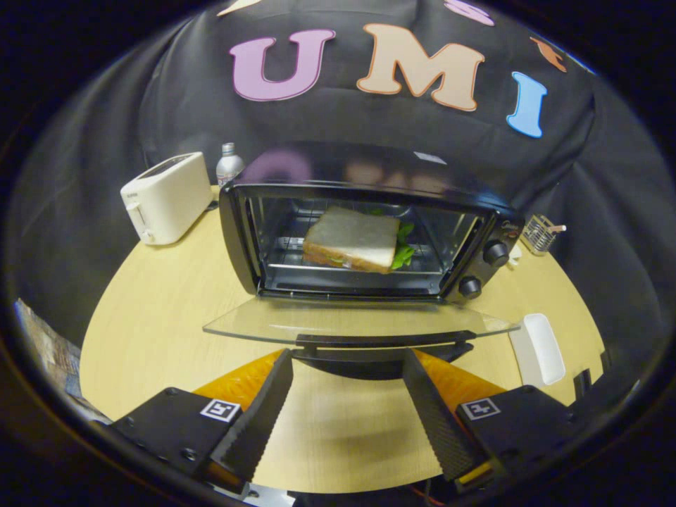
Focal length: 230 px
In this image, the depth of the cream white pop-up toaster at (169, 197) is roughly 36 cm.
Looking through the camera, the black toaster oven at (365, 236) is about 29 cm away.
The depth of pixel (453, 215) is 28 cm.
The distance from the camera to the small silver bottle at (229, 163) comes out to 39 cm.
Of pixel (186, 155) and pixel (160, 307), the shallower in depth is pixel (160, 307).
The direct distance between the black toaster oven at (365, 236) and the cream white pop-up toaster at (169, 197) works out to 40 cm.
